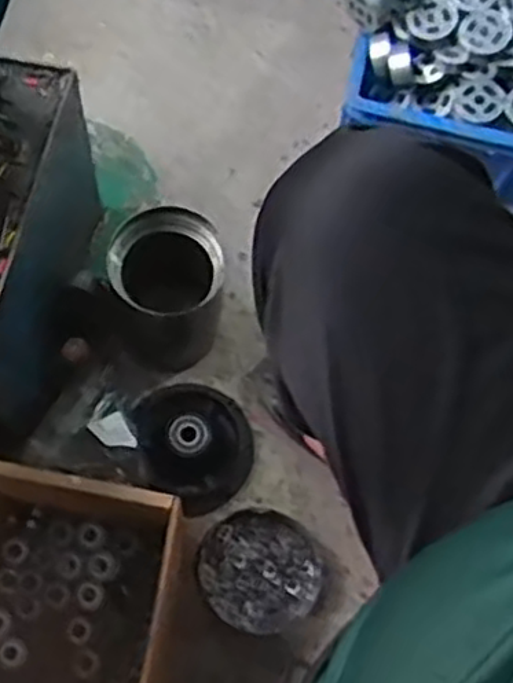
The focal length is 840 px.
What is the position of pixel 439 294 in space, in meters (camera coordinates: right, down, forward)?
(0.098, -0.025, 0.472)

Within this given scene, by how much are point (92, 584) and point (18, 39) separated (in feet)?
2.433

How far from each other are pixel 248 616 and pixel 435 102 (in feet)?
2.050

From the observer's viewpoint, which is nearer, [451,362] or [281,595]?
[451,362]

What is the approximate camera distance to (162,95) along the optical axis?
3.749 feet

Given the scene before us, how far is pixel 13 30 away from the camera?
1122mm

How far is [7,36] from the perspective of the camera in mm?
1124

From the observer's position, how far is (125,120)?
1146mm

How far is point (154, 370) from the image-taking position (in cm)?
96.5

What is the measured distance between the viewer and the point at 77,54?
3.767 ft

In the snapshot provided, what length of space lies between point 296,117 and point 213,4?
8.69 inches

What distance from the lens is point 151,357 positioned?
37.38 inches

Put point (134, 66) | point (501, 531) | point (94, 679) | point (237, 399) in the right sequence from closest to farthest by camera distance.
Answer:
point (501, 531), point (94, 679), point (237, 399), point (134, 66)

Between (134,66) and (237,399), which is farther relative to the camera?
(134,66)

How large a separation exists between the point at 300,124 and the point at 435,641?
0.810 m

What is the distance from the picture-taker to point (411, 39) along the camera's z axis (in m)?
0.971

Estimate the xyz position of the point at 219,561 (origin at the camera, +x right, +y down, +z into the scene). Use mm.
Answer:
(-42, 237, 903)

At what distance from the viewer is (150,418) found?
92.6 cm

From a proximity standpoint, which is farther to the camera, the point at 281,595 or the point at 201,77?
the point at 201,77

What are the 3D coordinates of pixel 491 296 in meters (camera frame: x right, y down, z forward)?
(0.125, -0.024, 0.470)

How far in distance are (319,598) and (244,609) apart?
81 mm

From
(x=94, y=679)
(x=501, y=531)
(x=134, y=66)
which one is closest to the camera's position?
(x=501, y=531)

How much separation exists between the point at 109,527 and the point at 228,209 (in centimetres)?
44.1
